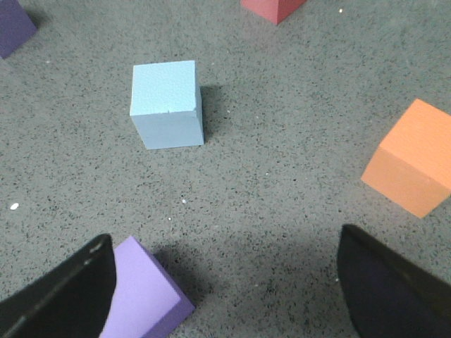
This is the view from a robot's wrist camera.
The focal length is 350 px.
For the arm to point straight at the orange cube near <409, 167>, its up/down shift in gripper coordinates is 0.03 m down.
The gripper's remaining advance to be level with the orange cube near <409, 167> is 0.15 m.
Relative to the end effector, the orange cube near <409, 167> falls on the right.
